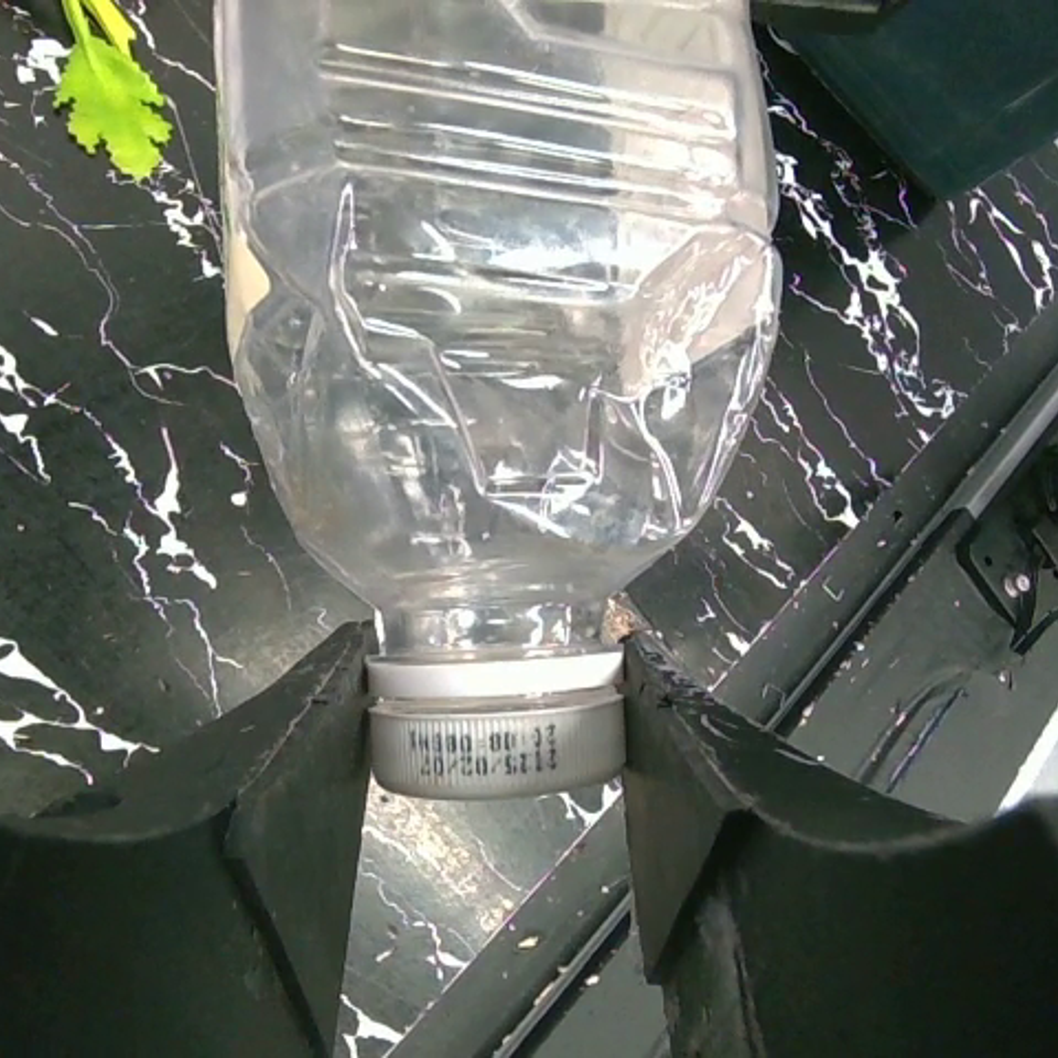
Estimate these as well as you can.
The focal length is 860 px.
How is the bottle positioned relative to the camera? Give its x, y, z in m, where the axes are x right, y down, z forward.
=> -0.001, -0.043, 0.112
